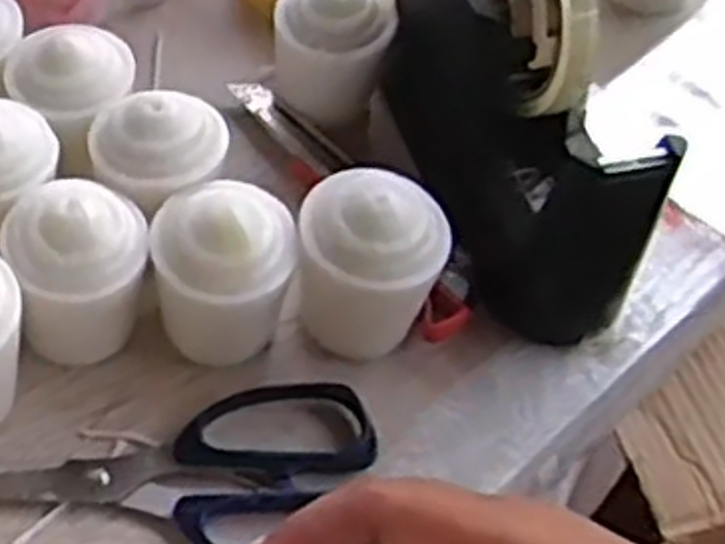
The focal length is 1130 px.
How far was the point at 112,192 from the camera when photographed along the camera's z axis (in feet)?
1.433

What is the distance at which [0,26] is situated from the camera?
488 millimetres

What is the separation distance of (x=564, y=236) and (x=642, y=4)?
213 mm

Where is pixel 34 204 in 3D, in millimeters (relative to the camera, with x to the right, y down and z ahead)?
(-125, -25, 417)

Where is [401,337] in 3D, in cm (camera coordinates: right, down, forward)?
(1.4, 2.6, 48.8)

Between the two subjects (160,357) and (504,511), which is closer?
(504,511)

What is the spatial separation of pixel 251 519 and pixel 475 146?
7.31 inches

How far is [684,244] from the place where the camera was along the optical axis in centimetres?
54.3

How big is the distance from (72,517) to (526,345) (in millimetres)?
199

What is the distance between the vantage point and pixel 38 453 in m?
0.435

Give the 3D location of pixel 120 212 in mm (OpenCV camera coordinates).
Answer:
(-95, -23, 432)

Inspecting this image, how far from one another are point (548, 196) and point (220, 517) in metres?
0.181

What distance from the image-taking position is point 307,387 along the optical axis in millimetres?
467

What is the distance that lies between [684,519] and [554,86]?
0.237 metres

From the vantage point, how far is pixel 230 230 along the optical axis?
42.5 centimetres

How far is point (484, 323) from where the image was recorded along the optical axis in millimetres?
498

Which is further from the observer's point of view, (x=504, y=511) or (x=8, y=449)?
(x=8, y=449)

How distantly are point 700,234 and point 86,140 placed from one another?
10.96 inches

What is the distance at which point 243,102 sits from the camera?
556 mm

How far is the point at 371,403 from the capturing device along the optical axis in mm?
465
